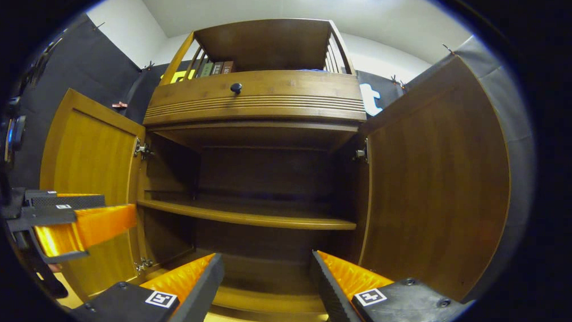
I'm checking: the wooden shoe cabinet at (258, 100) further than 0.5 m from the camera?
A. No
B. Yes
A.
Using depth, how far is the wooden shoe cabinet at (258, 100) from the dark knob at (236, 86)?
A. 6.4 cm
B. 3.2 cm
A.
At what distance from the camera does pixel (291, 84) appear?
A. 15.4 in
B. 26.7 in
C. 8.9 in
A.
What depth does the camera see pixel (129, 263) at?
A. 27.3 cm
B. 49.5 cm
A.
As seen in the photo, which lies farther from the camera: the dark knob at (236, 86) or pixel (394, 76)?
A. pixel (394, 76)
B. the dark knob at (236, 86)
A.
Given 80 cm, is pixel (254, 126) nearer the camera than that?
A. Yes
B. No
A.
